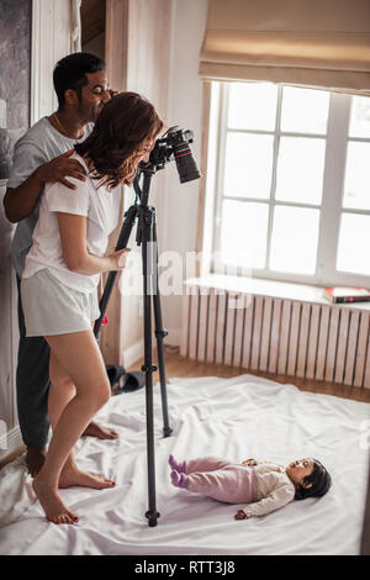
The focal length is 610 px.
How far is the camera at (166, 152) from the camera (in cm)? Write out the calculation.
Opposite edges: (140, 170), (199, 170)
Physical size ~ 20.3 cm
Size in pixels = 199 - 140 = 59 px
Distance = focal length * physical size / size in pixels = 610 * 20.3 / 59 = 209.9 cm
